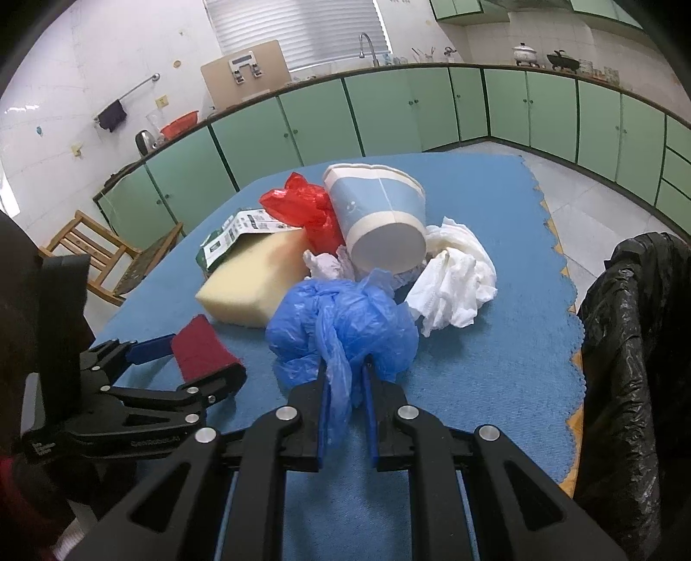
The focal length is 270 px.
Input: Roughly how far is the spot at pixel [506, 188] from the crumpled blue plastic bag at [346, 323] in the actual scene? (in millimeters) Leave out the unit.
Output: 274
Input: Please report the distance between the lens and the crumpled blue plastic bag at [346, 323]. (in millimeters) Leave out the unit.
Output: 116
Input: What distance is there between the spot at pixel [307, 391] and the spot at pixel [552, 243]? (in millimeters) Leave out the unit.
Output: 224
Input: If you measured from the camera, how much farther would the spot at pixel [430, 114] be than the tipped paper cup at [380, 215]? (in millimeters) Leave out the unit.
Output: 1465
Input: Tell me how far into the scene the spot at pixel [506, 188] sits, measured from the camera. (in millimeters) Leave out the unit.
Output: 255
